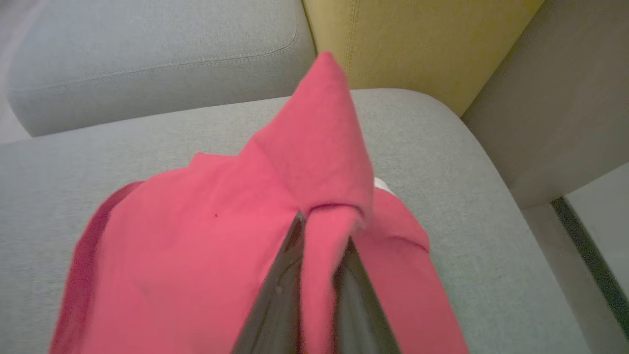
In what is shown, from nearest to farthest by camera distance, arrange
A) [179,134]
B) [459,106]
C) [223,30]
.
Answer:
[179,134] → [223,30] → [459,106]

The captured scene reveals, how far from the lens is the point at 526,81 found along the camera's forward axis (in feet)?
1.266

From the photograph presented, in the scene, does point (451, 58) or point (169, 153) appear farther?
point (451, 58)

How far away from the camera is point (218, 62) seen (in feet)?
1.285

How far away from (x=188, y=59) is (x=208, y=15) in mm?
99

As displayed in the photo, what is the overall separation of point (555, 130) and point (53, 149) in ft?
2.224

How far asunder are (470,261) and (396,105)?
21.6cm

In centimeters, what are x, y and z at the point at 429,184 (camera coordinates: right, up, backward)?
(12.1, 1.3, -25.5)

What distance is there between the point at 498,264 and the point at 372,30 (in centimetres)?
32.0

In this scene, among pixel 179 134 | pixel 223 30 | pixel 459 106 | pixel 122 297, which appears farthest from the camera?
pixel 459 106

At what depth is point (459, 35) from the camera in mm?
329

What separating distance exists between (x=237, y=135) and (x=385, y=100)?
20.6 centimetres

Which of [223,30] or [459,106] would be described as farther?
[459,106]

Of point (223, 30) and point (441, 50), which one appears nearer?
point (441, 50)

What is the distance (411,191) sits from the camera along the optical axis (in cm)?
24.7

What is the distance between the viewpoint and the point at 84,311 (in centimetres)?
16.1

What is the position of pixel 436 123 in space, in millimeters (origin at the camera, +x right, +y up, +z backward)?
(158, 95, -313)

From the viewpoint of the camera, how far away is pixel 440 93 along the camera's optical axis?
0.421 metres

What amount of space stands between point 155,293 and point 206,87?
362 millimetres

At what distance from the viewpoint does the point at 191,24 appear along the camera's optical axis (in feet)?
1.318

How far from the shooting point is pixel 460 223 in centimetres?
23.4

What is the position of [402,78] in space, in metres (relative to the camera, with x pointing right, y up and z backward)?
(0.140, 0.187, -0.382)

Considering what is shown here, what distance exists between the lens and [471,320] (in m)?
0.191
